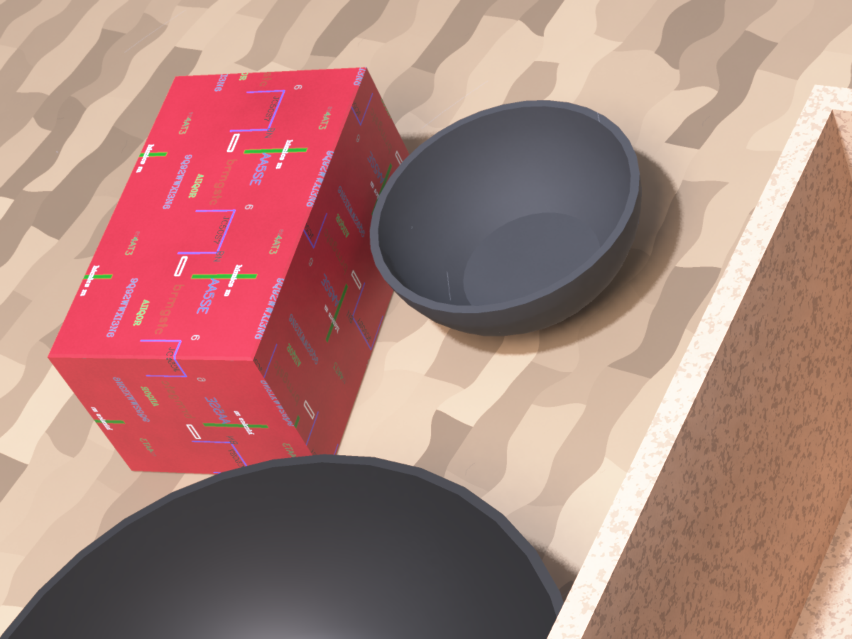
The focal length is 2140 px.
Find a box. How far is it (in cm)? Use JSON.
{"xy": [237, 274], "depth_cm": 69.7}
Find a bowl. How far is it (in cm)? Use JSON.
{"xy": [509, 217], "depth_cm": 76.1}
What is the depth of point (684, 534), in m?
0.543
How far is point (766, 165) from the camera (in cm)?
74.3
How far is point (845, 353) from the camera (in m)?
0.620
